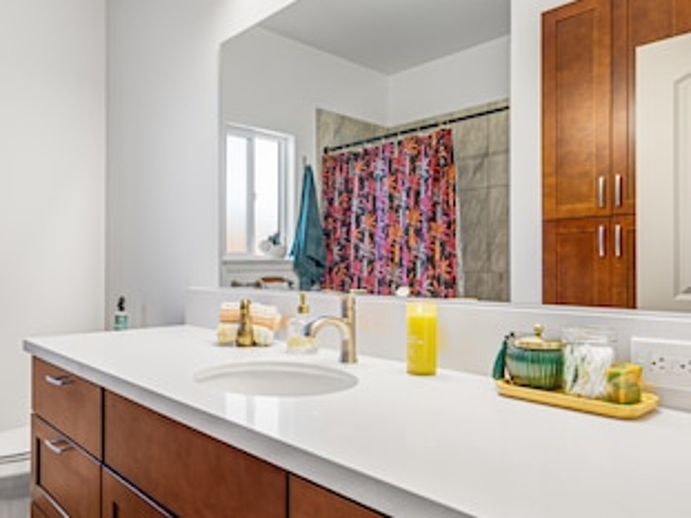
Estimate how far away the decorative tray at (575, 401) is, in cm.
90.8
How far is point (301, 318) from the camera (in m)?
1.54
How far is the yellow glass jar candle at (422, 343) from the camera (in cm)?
123.2
